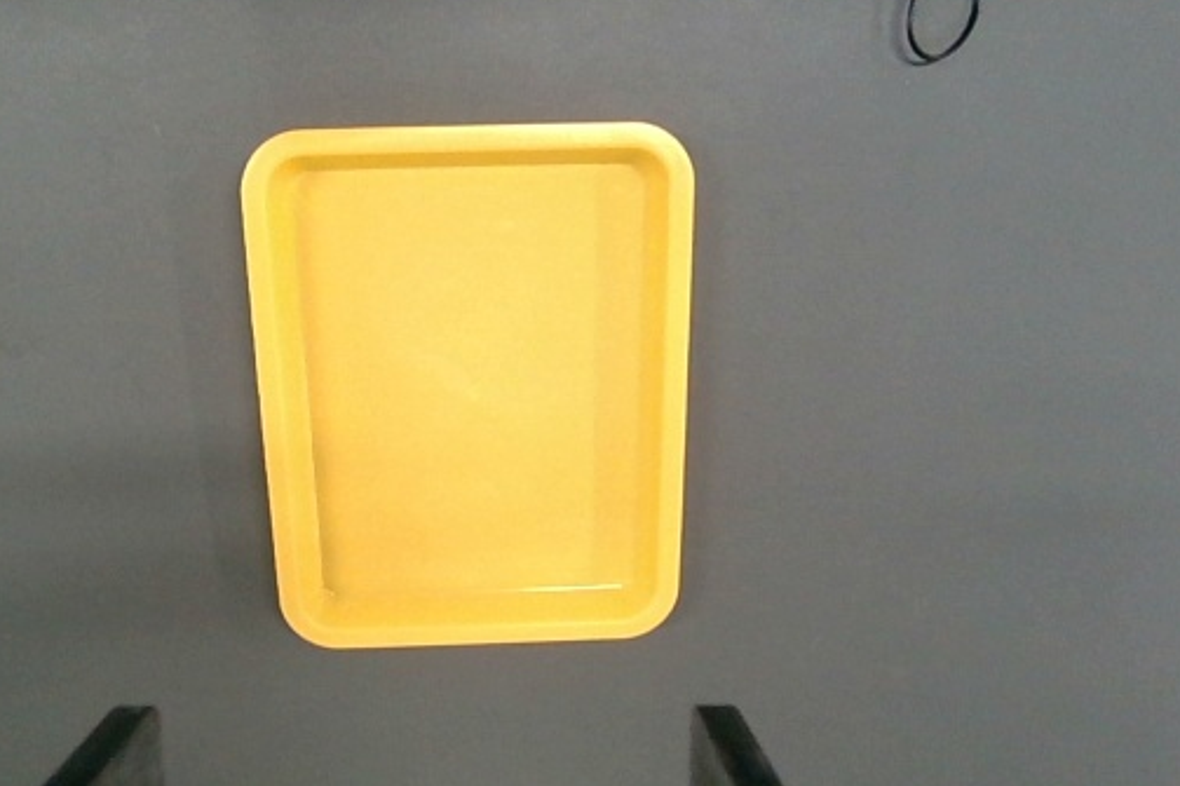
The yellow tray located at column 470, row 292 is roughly 26.3 centimeters across.
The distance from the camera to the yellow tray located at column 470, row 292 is 57.4 centimeters.
